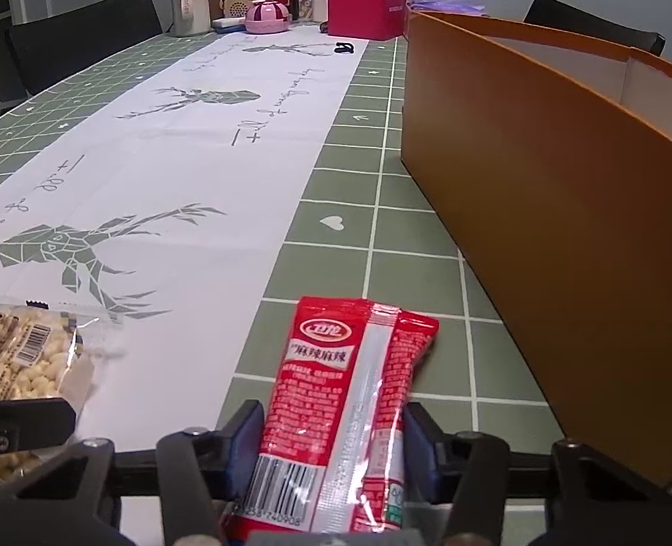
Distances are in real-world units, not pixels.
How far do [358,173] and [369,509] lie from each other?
24.8 centimetres

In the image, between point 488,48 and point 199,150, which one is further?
point 199,150

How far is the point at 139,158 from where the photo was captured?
353mm

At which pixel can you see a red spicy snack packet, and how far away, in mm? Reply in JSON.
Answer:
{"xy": [341, 381], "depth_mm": 144}

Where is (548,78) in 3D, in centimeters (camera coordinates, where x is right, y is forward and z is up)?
(7.7, 14.5, 7.2)

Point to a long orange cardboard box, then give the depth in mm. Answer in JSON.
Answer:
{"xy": [587, 197], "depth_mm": 137}

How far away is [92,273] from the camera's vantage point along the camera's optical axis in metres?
0.235

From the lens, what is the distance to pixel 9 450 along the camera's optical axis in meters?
0.114

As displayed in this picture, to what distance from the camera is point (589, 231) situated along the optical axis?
0.451 feet

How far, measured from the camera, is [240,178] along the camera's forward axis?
1.045 feet

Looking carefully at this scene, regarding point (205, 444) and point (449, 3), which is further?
point (449, 3)

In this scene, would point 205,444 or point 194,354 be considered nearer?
point 205,444

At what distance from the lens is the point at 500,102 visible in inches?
7.24

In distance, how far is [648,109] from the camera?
1.005 ft

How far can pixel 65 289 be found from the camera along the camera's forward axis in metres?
0.225

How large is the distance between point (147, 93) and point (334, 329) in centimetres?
49.6

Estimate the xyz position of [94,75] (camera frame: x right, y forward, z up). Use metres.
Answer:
(-0.407, 0.655, 0.342)

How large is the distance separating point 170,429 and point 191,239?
0.418 ft

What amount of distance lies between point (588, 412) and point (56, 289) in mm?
262
